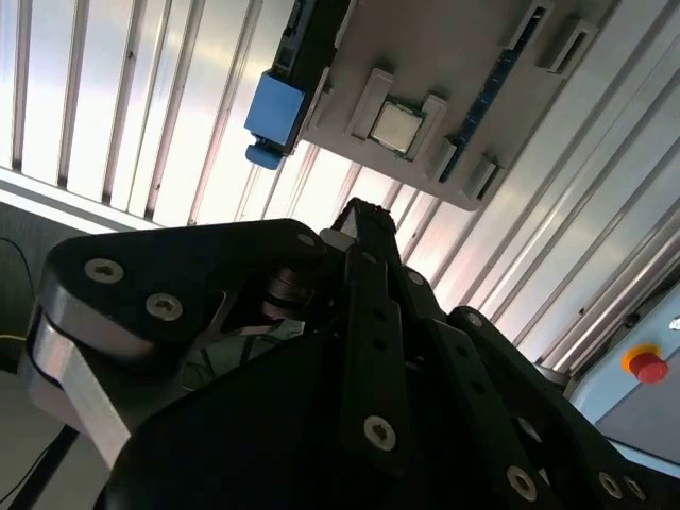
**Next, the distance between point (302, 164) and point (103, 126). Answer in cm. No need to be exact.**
17 centimeters

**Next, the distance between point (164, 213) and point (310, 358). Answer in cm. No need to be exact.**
35 centimeters

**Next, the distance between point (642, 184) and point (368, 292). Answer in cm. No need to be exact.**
38 centimeters

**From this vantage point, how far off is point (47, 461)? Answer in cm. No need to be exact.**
104 centimeters

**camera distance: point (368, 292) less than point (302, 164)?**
yes

